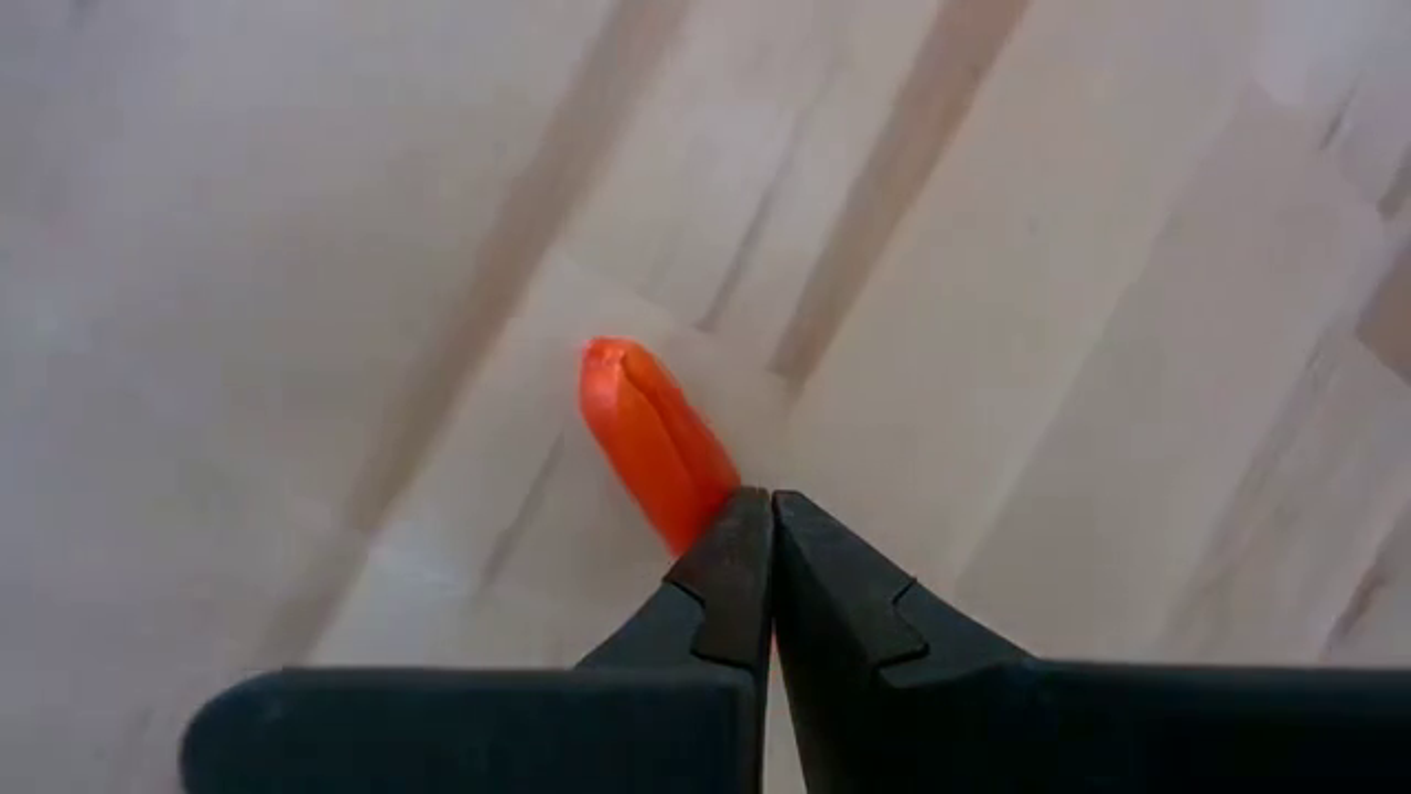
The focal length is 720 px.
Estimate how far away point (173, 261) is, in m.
0.082
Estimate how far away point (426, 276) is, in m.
0.089
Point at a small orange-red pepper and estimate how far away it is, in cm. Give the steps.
Position in the image: (669, 459)
Edges: (610, 464), (690, 409)
Span in pixels = sqrt((690 - 610)**2 + (464 - 409)**2) = 97 px
Actual span ~ 1.3 cm
Distance from the camera = focal length * actual span / span in pixels = 720 * 1.3 / 97 = 9.6 cm
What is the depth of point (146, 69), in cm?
7.8
